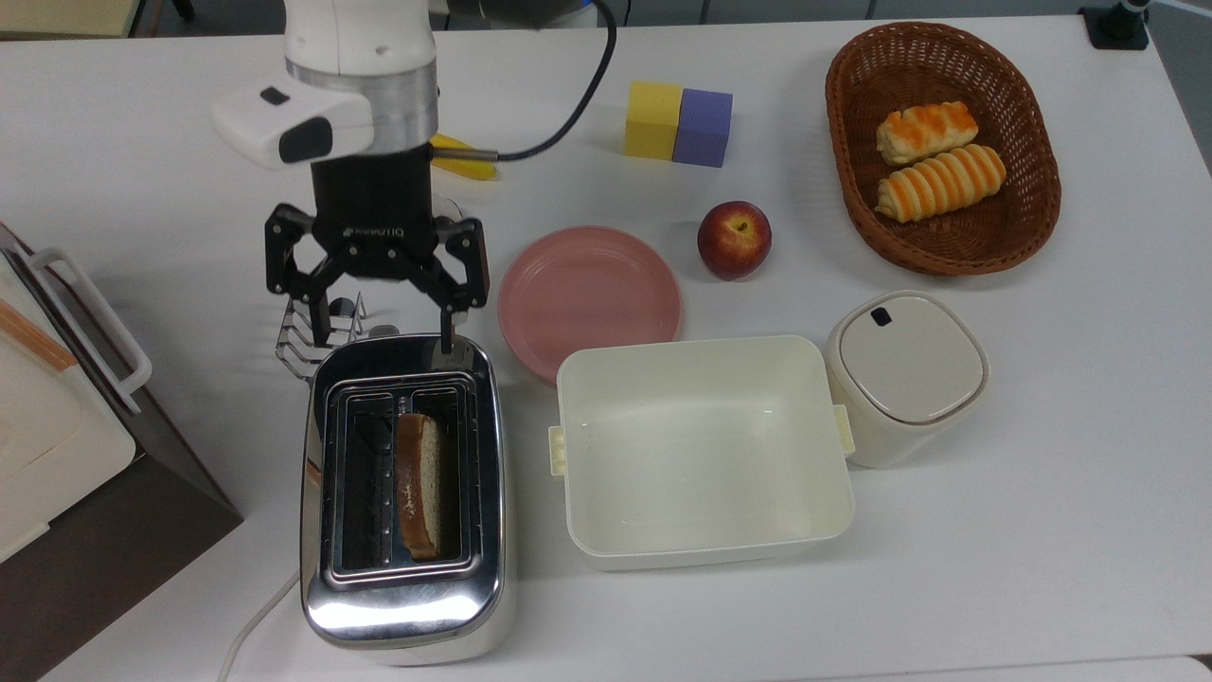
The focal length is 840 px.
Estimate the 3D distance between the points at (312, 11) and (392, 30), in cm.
4.2
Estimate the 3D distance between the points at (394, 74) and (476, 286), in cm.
16.2
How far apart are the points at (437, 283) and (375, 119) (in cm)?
13.5
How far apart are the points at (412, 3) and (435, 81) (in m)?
0.053
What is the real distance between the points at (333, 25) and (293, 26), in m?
0.031
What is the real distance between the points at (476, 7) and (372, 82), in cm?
10.8
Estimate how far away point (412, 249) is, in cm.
57.5
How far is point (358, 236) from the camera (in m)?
0.570
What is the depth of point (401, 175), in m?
0.526
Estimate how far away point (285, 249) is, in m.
0.575
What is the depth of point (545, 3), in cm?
53.1
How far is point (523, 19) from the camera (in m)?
0.549
